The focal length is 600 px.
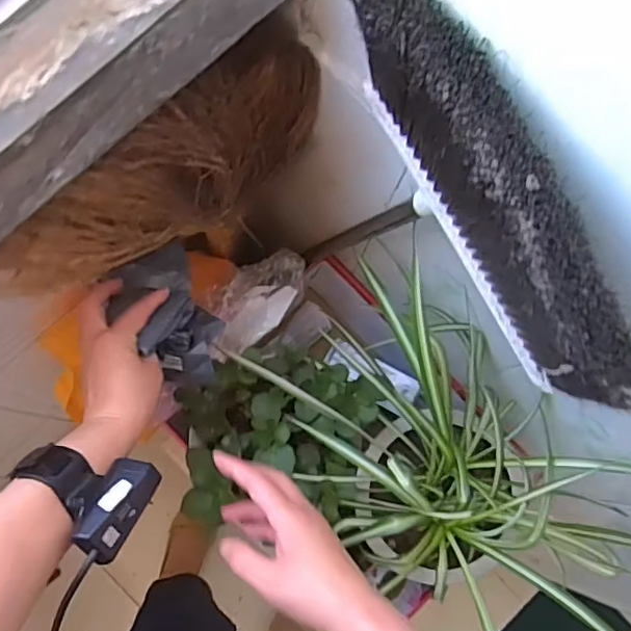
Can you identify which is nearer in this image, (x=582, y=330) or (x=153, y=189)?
(x=582, y=330)

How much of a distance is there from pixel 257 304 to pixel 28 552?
1.321 ft

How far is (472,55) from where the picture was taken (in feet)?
1.186

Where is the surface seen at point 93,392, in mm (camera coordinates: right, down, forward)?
(-184, 65, 483)

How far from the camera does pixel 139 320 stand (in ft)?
1.725

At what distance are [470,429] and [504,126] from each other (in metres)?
0.371

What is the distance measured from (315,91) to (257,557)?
0.381 m

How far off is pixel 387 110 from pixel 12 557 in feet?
1.213

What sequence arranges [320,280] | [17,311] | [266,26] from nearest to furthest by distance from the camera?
1. [266,26]
2. [17,311]
3. [320,280]

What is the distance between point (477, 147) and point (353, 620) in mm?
294

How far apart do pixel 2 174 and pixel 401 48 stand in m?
0.242

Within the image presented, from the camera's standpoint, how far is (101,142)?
408 millimetres

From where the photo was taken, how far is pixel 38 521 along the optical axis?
1.169ft

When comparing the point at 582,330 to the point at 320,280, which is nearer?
the point at 582,330

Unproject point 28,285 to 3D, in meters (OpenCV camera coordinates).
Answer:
(-0.218, -0.020, 0.454)

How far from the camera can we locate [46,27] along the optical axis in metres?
0.354

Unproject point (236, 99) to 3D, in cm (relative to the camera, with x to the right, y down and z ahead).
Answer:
(-6.2, -16.4, 49.0)

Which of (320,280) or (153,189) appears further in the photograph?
(320,280)

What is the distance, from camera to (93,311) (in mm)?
524

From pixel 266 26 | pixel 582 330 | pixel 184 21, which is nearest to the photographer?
pixel 582 330

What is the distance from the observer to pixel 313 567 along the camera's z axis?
0.375 meters

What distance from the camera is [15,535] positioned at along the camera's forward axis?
33.3 cm

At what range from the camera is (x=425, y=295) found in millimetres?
632
